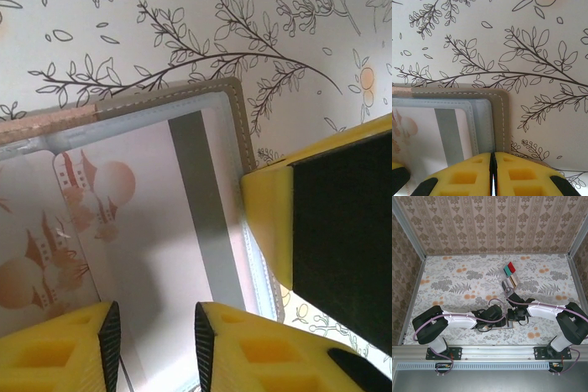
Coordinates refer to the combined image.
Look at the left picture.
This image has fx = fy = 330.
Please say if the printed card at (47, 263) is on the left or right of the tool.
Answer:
left
